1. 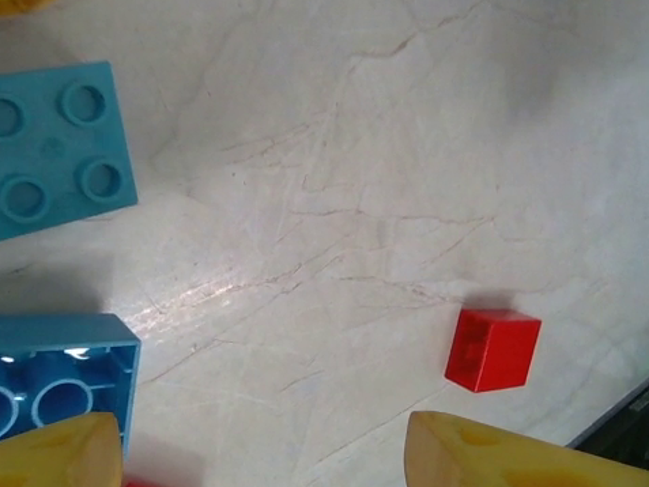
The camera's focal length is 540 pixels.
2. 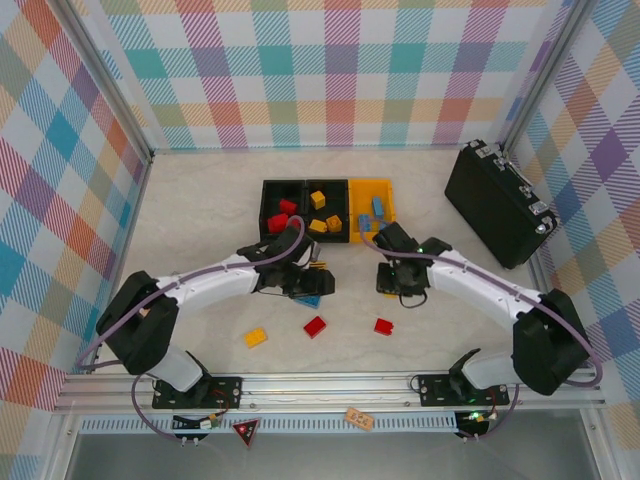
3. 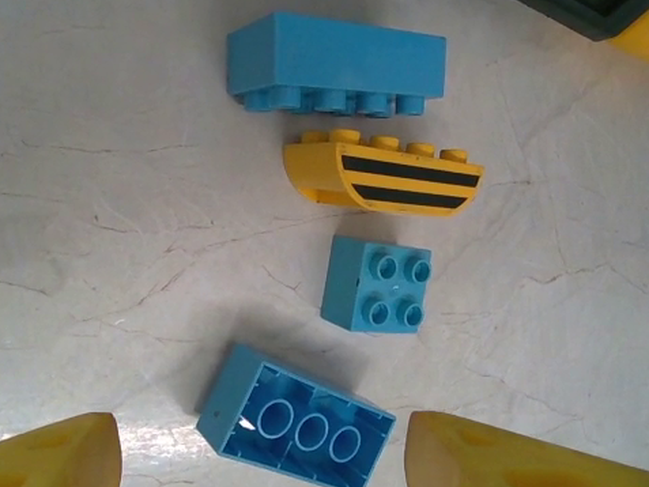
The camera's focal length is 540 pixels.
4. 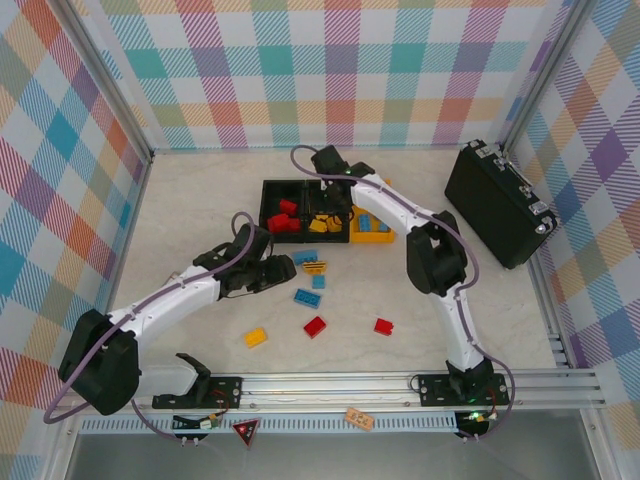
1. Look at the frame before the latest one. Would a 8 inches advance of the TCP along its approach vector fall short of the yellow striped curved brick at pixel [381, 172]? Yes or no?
no
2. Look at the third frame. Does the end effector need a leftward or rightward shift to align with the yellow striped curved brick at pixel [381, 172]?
right
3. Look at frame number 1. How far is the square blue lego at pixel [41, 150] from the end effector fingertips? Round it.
3 inches
